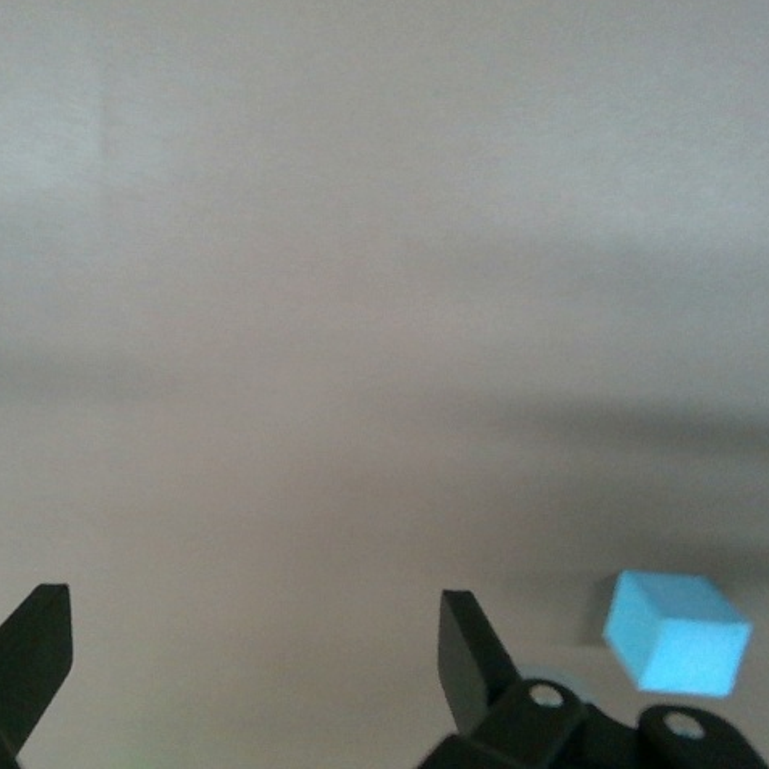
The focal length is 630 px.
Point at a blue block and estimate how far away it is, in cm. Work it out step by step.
Pixel: (679, 639)
Edges: (671, 691), (683, 576)
Apparent size = √((683 − 671)² + (691 − 576)²) = 116 px
Physical size ≈ 8.1 cm
Depth = focal length × physical size ÷ apparent size = 630 × 8.1 ÷ 116 = 44.0 cm
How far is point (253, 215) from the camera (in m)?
0.414
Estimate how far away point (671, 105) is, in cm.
38.2
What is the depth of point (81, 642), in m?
0.513
